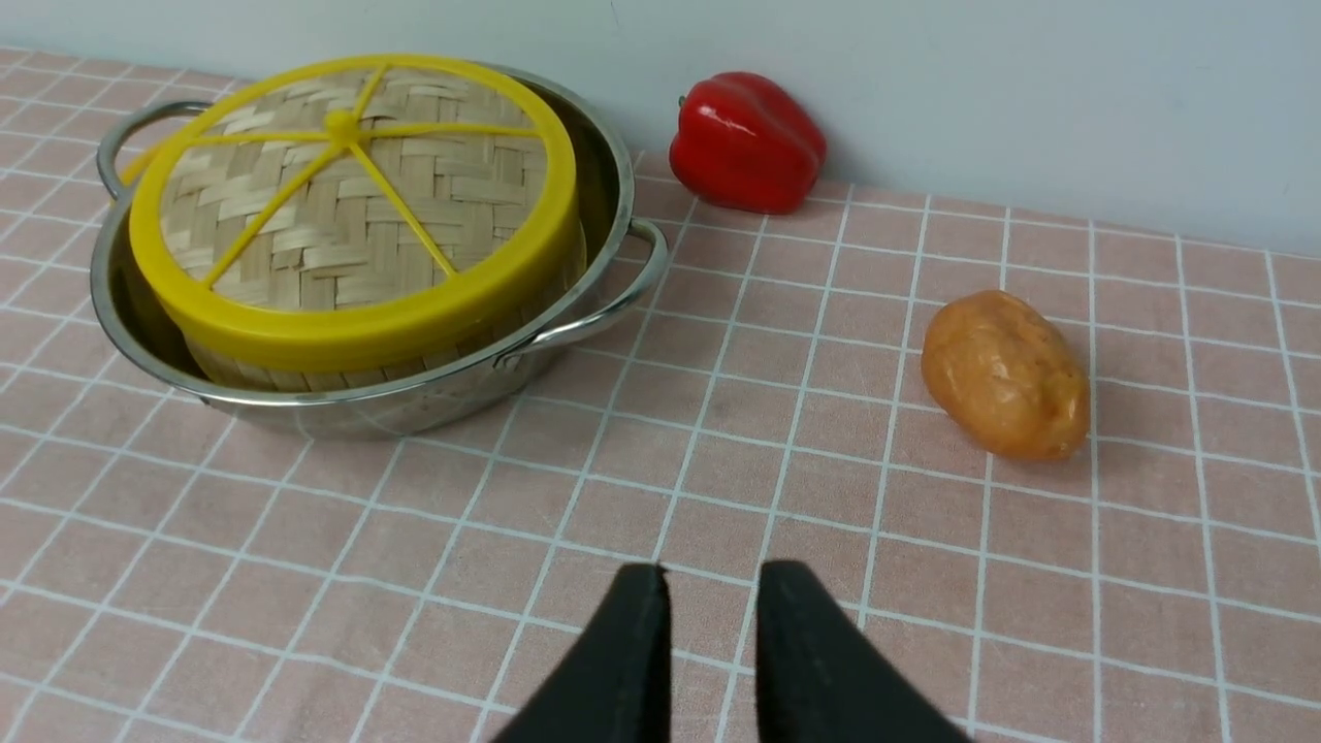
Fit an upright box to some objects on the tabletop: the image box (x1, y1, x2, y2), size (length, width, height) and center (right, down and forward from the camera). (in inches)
- brown potato: [921, 290, 1091, 460], [3.2, 2.1, 2.4], [6.3, 0.4, 17.5] in
- silver metal pot: [90, 65, 669, 439], [10.9, 8.0, 3.0], [-5.5, -1.6, 20.0] in

